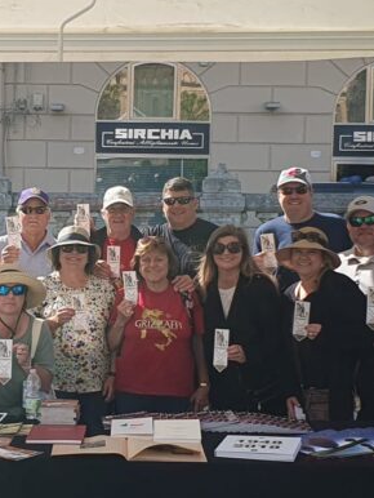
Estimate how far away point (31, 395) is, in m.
4.91
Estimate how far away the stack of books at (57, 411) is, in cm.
474.2
